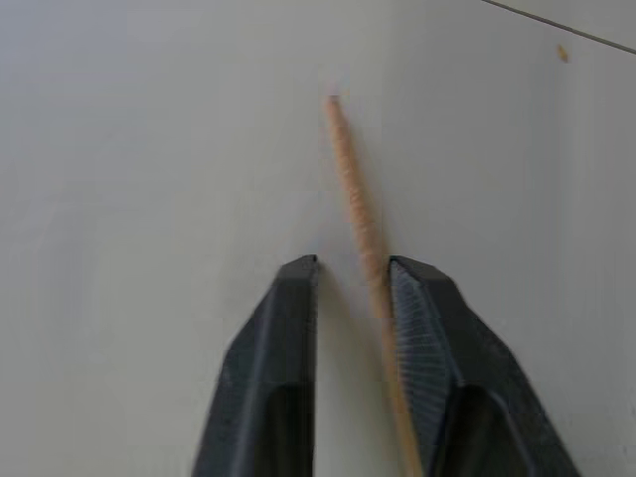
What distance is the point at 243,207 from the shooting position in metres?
0.105

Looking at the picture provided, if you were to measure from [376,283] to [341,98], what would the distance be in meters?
0.053

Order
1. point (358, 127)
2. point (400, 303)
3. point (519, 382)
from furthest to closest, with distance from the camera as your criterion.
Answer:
point (358, 127), point (400, 303), point (519, 382)

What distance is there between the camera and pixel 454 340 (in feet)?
0.209

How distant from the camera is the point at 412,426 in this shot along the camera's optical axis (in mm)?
79

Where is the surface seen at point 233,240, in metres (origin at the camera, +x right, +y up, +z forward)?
(-0.022, 0.000, 0.104)

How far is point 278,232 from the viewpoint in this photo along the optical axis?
0.104 m

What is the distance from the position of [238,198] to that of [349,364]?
52mm

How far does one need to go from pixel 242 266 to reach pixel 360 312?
0.032m

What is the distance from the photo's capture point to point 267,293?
7.6 cm

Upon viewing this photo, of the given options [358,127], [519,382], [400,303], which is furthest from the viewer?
[358,127]

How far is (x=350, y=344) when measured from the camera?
0.097 m

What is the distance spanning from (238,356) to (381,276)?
0.046m

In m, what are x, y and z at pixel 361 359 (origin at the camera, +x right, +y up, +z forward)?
(0.010, -0.029, 0.096)

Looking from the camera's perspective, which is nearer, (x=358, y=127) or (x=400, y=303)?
(x=400, y=303)

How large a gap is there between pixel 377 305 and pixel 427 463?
0.038 metres

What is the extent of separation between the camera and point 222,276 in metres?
0.102

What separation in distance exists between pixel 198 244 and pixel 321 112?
0.050 meters

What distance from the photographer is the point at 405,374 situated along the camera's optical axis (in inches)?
3.19

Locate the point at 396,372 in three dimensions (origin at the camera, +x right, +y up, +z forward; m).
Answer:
(0.019, -0.032, 0.094)

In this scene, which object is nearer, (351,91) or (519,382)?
(519,382)

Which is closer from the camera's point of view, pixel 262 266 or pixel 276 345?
pixel 276 345

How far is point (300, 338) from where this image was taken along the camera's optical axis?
0.065 m
